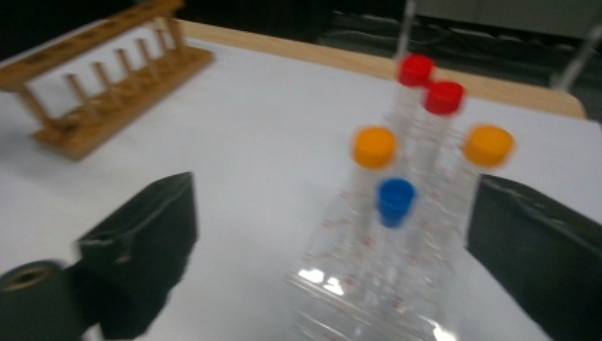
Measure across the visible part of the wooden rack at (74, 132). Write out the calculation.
True size ≈ 18.8 cm
Opposite edges: (36, 116), (181, 35)
Apparent size = √((181 - 36)² + (116 - 35)²) = 166 px
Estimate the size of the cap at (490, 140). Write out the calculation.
True size ≈ 1.9 cm
Opposite edges: (476, 163), (499, 128)
Apparent size = √((499 - 476)² + (163 - 128)²) = 42 px
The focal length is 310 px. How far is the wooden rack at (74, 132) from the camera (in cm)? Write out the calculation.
Depth = focal length · true size / apparent size = 310 · 18.8 / 166 = 35.1 cm
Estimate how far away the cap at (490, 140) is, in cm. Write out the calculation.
Depth = focal length · true size / apparent size = 310 · 1.9 / 42 = 14.0 cm
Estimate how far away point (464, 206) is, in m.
0.171
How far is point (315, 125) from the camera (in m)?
0.350
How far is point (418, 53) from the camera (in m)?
1.743
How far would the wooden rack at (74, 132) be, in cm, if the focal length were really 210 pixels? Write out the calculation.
Depth = focal length · true size / apparent size = 210 · 18.8 / 166 = 23.8 cm
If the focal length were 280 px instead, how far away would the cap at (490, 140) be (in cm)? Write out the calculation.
Depth = focal length · true size / apparent size = 280 · 1.9 / 42 = 12.7 cm
